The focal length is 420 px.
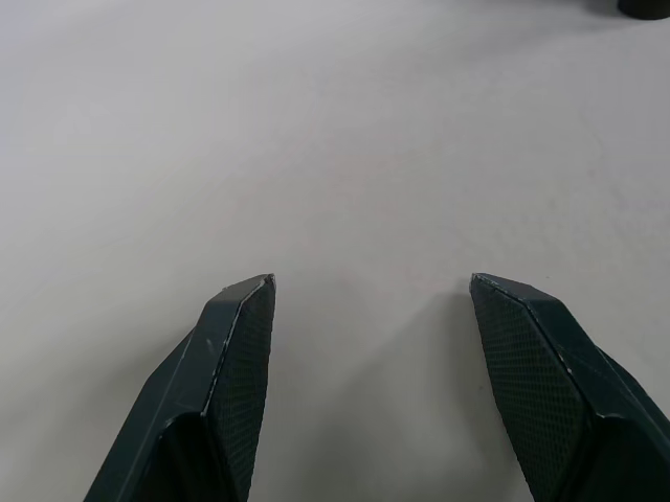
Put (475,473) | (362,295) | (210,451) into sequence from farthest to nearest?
(362,295) > (475,473) > (210,451)

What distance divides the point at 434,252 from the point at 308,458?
63mm

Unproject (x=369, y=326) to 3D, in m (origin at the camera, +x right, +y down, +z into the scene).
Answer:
(0.009, 0.019, 0.108)

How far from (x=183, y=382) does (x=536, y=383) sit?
57 mm

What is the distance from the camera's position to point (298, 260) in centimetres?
12.3

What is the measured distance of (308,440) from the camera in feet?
0.300

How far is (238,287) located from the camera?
0.088 metres

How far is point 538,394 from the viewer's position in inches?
2.71

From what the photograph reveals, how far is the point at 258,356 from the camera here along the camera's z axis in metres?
0.083

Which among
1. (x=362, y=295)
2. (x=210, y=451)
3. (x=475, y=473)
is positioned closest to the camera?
(x=210, y=451)

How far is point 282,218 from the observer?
0.436ft

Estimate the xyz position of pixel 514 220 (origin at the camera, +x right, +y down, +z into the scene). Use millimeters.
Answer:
(51, -9, 117)

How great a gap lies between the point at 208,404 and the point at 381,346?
0.054 meters

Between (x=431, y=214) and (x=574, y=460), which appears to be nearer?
(x=574, y=460)

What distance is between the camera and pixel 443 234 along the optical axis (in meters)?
0.119

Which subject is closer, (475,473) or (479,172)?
(475,473)

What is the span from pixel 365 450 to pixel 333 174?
3.39 inches

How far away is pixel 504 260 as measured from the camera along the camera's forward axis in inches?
4.38

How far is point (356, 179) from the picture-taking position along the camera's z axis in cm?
13.6

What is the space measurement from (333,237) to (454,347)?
0.047 metres

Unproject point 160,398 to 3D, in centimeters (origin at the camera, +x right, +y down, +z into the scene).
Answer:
(-2.6, 2.2, 6.0)

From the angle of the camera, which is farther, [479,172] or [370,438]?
[479,172]

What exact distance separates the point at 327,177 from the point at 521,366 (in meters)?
0.088
